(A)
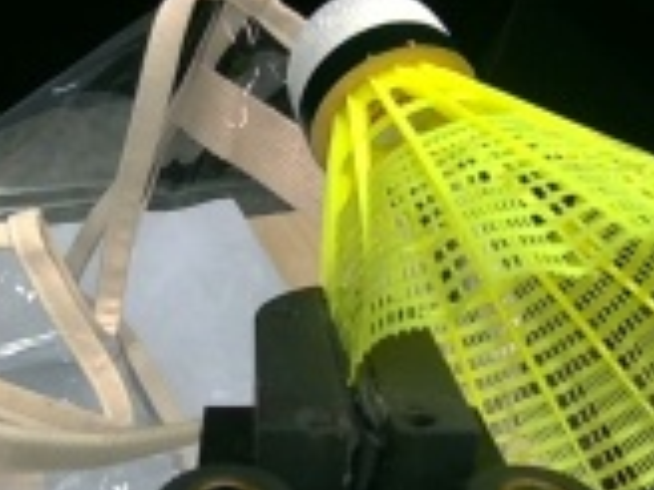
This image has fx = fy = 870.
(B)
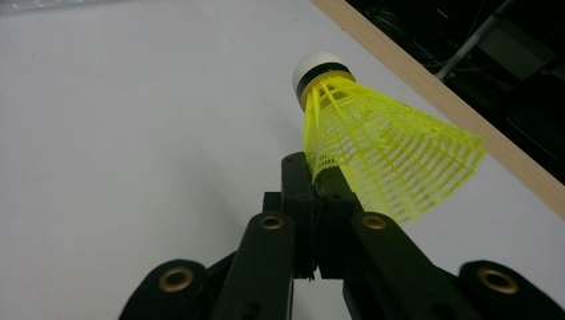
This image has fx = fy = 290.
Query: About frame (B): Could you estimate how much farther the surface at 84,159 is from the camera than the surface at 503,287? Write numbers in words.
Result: thirteen centimetres
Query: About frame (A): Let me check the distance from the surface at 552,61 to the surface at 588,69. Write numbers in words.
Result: seven centimetres
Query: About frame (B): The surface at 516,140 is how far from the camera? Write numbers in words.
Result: seventy-eight centimetres
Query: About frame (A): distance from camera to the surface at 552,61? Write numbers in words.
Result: one hundred forty-three centimetres
